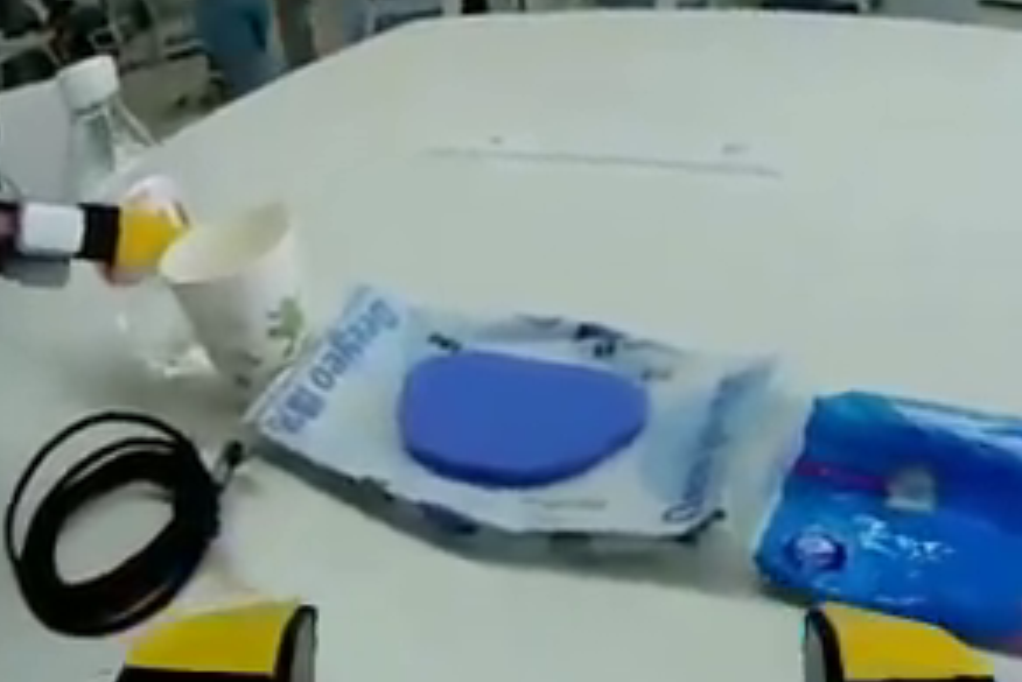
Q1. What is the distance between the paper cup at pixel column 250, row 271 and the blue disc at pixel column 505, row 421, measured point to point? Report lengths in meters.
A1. 0.128 meters.

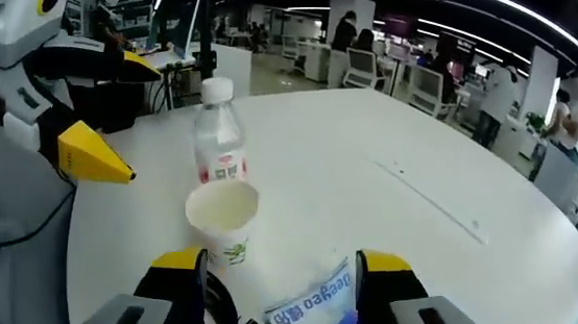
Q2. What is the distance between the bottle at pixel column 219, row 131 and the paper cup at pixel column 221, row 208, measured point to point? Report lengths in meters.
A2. 0.077 meters.

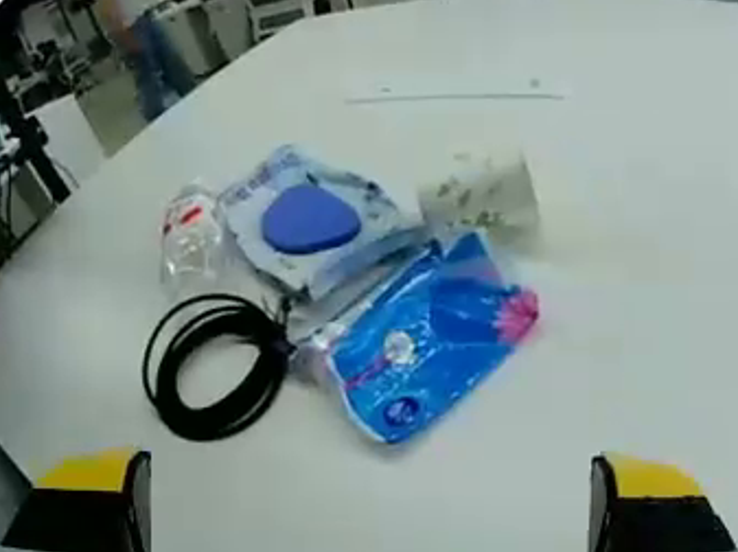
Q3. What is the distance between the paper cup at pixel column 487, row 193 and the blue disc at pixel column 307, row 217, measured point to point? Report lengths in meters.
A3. 0.166 meters.

